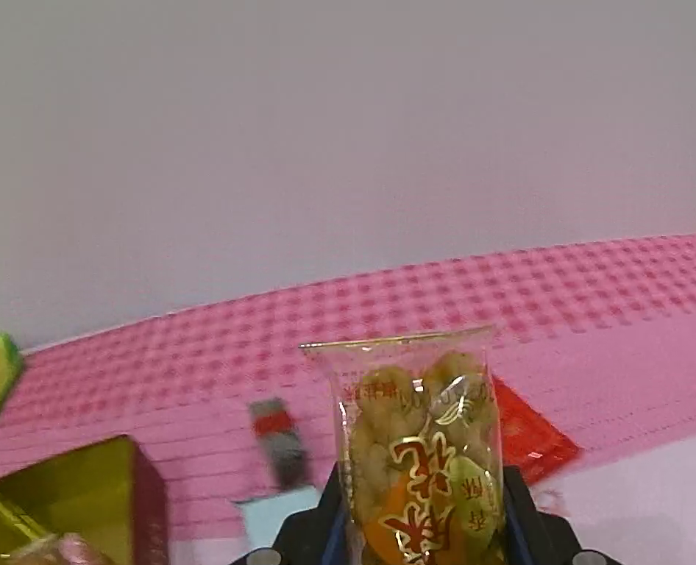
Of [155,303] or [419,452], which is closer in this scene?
[419,452]

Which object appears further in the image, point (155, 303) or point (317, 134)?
point (155, 303)

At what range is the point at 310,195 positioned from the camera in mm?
464

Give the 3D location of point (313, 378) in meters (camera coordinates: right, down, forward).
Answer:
(-0.030, 0.079, 0.373)

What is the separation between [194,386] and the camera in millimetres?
395

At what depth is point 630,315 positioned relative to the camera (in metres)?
0.364

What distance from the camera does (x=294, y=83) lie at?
0.407 meters

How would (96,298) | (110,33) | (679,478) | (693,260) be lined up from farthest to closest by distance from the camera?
1. (96,298)
2. (693,260)
3. (110,33)
4. (679,478)

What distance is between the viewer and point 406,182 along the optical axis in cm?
45.9

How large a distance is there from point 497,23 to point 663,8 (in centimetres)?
20.6

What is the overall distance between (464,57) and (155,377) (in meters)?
0.432

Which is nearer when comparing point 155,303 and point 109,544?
point 109,544

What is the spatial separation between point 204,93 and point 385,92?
17.5cm

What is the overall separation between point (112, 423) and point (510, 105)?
1.622ft

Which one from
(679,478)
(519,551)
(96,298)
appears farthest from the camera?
(96,298)

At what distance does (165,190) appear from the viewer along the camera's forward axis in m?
0.453

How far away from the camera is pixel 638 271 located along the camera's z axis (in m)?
0.423

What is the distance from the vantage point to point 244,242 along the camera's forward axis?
0.487 meters

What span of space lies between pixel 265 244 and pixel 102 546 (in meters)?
0.337

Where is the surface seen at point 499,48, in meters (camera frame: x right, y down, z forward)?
(0.136, -0.238, 0.389)

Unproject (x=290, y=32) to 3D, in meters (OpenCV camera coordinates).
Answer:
(-0.063, -0.238, 0.381)

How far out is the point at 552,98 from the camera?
41.1cm

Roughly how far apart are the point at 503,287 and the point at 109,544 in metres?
0.424
